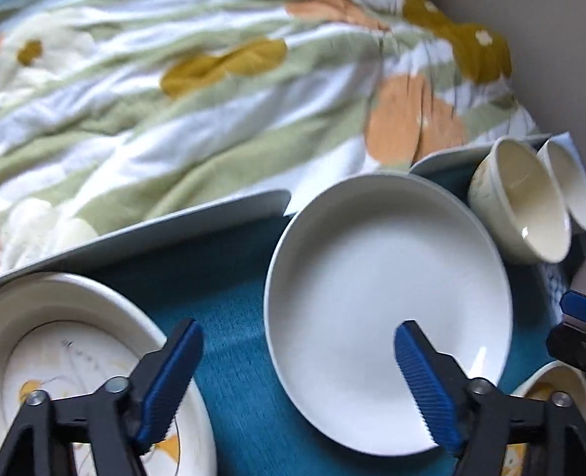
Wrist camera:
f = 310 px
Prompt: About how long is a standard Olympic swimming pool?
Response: An Olympic swimming pool is 50 meters long.

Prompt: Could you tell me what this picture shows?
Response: Several pale dishes and cups sit on a dark blue surface beside a colorful patterned fabric, with black gripper fingers along the bottom edge.

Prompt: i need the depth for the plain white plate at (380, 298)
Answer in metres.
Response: About 0.198 metres.

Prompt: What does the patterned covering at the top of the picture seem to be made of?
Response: Soft fabric

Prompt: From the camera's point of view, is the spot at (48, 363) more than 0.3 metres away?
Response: No.

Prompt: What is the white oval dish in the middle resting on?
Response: A dark blue surface

